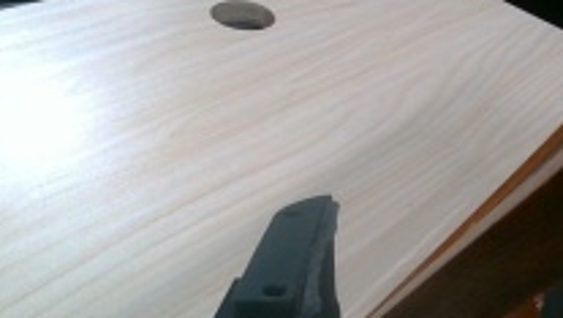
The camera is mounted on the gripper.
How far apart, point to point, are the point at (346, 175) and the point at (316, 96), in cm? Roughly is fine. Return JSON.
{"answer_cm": 8}
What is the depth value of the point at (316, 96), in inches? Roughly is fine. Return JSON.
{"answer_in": 16}
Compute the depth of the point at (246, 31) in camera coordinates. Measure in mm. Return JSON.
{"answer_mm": 467}
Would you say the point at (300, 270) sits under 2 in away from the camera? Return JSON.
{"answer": false}
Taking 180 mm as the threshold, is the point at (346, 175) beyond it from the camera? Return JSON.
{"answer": true}
